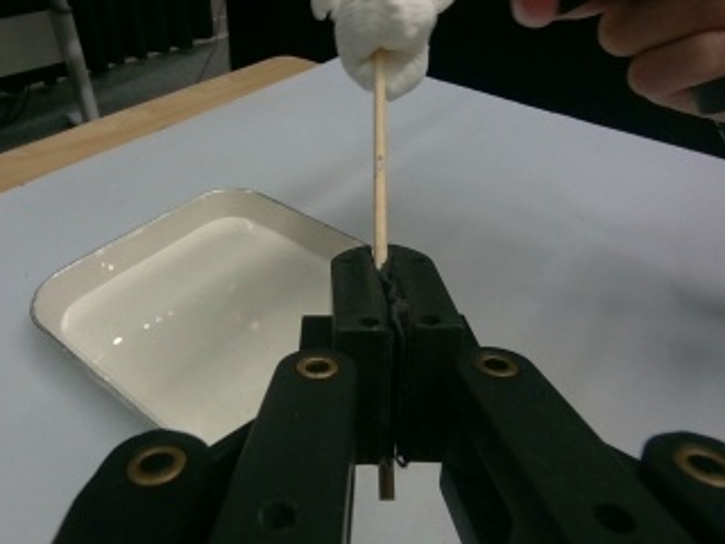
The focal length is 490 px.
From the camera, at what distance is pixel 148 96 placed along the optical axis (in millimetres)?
1892

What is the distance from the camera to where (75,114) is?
5.626 ft

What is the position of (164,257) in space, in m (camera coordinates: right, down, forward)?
(-0.119, -0.009, 0.286)

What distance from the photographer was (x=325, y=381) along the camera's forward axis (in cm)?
7.0

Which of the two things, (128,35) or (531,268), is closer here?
(531,268)

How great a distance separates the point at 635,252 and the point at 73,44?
67.85 inches

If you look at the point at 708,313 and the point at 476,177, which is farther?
the point at 476,177

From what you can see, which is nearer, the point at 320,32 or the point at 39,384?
the point at 39,384

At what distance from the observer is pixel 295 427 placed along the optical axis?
0.060 meters

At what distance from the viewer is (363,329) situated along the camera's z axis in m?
0.079

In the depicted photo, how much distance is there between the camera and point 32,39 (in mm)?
1442

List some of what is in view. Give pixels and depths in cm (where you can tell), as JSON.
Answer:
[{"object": "white marshmallow", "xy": [384, 35], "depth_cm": 14.6}, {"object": "white tray", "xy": [191, 307], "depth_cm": 25.9}, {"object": "thin wooden skewer", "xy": [377, 171]}]

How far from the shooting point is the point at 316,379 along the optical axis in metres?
0.070

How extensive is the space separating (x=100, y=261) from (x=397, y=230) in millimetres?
183

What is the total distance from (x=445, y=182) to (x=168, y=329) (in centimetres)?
23.5

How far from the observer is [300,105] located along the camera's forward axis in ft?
1.549

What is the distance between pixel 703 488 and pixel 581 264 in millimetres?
285

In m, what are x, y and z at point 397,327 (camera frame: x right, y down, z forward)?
(0.006, 0.009, 0.084)
